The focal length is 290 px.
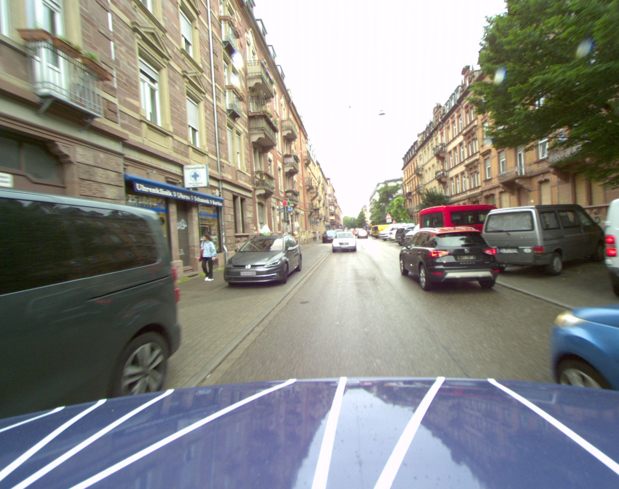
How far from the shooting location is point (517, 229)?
24.1 ft

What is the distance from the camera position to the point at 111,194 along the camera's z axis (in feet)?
25.1

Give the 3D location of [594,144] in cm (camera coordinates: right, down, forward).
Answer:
(904, -316, 798)

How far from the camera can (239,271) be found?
8.19 metres

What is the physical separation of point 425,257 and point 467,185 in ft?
99.5

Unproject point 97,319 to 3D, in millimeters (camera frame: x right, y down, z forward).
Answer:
(-1532, 547, 2362)

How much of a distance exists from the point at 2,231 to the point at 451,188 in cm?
4192

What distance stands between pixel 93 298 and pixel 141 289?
0.53 m

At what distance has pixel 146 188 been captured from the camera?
8854 mm

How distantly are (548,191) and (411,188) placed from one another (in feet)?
149

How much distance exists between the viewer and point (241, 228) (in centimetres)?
1579

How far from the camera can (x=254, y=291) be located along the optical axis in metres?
8.57

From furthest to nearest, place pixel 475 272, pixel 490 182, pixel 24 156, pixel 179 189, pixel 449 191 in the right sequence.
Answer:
pixel 449 191 → pixel 490 182 → pixel 179 189 → pixel 24 156 → pixel 475 272

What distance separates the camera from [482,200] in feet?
92.3

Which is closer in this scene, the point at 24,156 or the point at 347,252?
the point at 24,156

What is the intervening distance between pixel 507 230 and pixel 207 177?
11220 mm

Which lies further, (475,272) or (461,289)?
(461,289)

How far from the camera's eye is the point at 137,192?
334 inches

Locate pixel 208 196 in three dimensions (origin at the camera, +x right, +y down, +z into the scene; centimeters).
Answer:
(-417, -207, 1286)

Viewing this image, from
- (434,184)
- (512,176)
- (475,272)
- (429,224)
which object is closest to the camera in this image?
(475,272)

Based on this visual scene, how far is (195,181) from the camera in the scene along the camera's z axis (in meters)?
10.7

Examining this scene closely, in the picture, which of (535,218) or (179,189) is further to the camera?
(179,189)

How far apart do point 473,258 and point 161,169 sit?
953 cm
